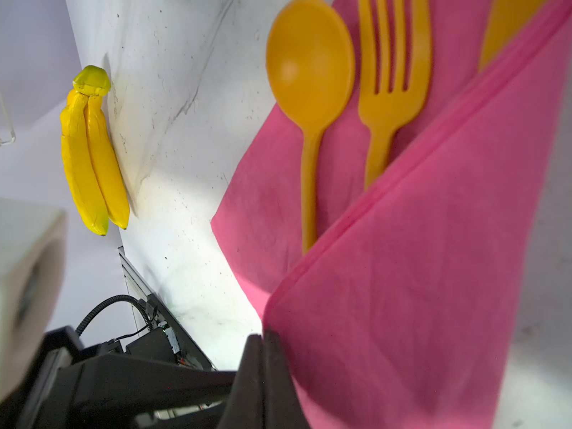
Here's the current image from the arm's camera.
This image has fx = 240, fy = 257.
- d_depth(the fork near (390, 109), the spot at pixel (275, 396)): 0.023 metres.
- d_depth(the spot at pixel (235, 94), the spoon handle near (309, 186)): 0.026 metres.
- d_depth(the spot at pixel (139, 346), the spot at pixel (248, 25)): 0.192 metres.
- d_depth(the spot at pixel (143, 206), the spot at pixel (232, 43)): 0.194 metres.
- the spot at pixel (99, 391) depth: 0.082 metres.
- 3D dist the spoon handle near (309, 186) to the spot at pixel (143, 206): 0.303 metres.
- point-to-point distance the fork near (390, 109)–the spot at pixel (99, 391): 0.140 metres.
